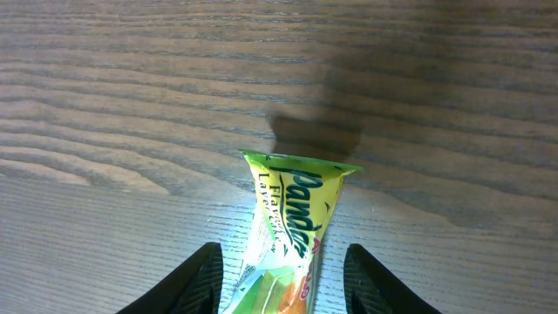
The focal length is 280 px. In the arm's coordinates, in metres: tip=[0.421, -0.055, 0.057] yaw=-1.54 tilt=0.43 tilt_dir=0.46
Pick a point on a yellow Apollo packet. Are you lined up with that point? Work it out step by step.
Yellow Apollo packet: at (299, 181)
Going straight down, the gripper lands at: (292, 229)
Gap right in the picture ~ 0.003 m
Gap up in the picture ~ 0.022 m
Picture right, in the arm's axes = (cos(yaw), sin(yaw)) = (cos(-1.54), sin(-1.54)) = (0.031, -1.000)
Picture up, in the arm's axes = (-sin(yaw), cos(yaw)) = (1.000, 0.031)
Move = gap right * picture right + gap up * picture up = 0.003 * (0.031, -1.000) + 0.022 * (1.000, 0.031) = (0.022, -0.002) m
Goal = tip + move = (0.421, -0.055) + (0.022, -0.002) = (0.443, -0.057) m
Length of the move = sqrt(0.022**2 + (-0.002)**2) = 0.022 m
Lined up (within 0.02 m)? 0.022 >= 0.02, so no
